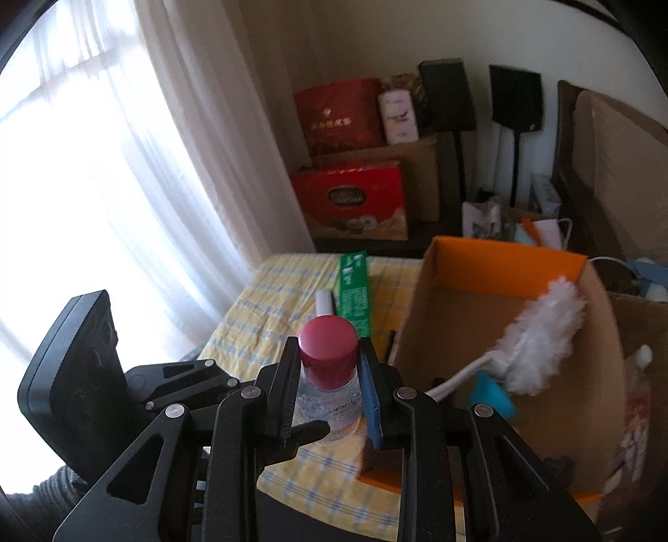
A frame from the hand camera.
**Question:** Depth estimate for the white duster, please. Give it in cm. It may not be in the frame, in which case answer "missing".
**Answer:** I'd say 17.9 centimetres.

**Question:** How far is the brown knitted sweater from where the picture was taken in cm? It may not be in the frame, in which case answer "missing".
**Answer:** missing

